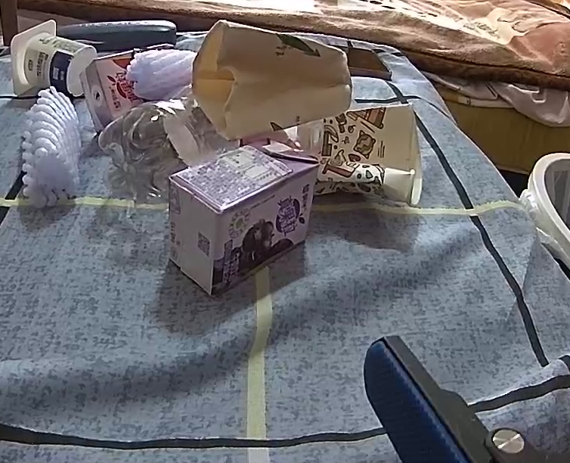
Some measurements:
- Say the depth of the surface at <302, 461>. Use a full sentence.
- The camera sees the surface at <302, 461> at a depth of 5.5 inches.
- Need to know the nearer one: the surface at <458, 452> or the surface at <480, 0>. Use a full sentence.
- In this photo, of the surface at <458, 452> and the surface at <480, 0>, the one closer to the camera is the surface at <458, 452>.
- Could you estimate how far the surface at <92, 452> is from the camera? Use a full sentence.
- From where the picture was taken, the surface at <92, 452> is about 5.3 inches away.
